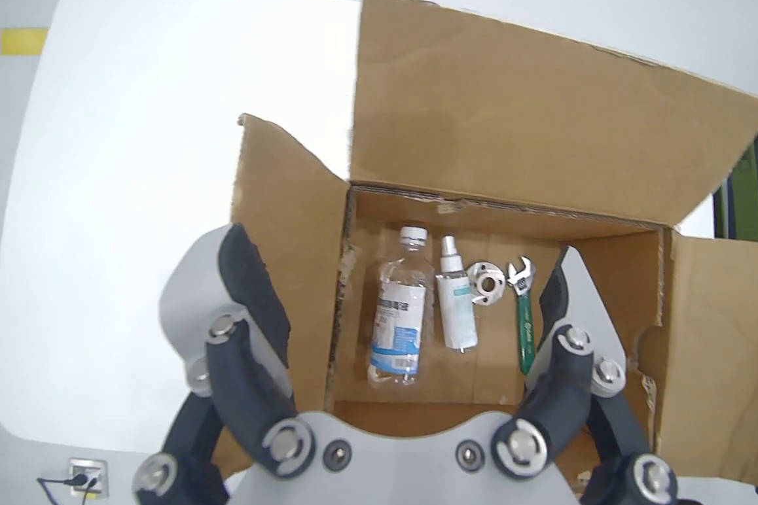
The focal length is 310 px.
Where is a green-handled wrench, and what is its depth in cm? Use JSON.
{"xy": [523, 318], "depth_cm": 40.9}
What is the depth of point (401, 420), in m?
0.34
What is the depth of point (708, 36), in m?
1.40
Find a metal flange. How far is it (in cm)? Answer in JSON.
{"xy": [486, 283], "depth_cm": 40.9}
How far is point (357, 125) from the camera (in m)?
0.20
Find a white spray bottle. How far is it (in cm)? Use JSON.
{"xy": [455, 306], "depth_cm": 36.8}
